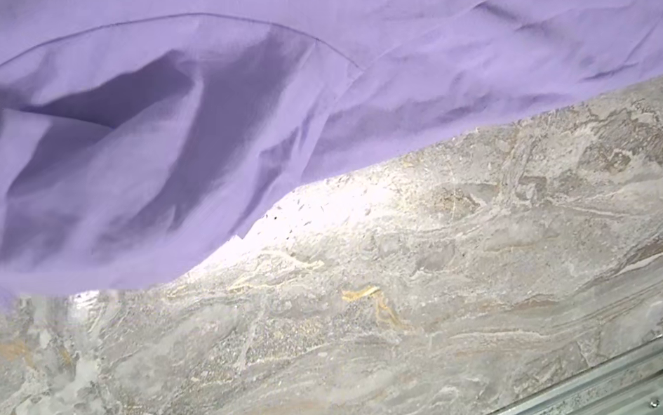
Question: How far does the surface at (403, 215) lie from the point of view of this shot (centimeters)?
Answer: 32.4 cm.

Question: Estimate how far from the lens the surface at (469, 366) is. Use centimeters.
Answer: 41.4 cm.

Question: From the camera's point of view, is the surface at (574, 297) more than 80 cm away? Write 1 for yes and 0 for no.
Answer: 0

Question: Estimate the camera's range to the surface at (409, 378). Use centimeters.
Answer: 38.9 cm.

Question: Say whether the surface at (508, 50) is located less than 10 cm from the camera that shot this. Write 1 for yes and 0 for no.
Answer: 0

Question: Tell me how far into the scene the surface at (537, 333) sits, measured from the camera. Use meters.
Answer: 0.435 m.

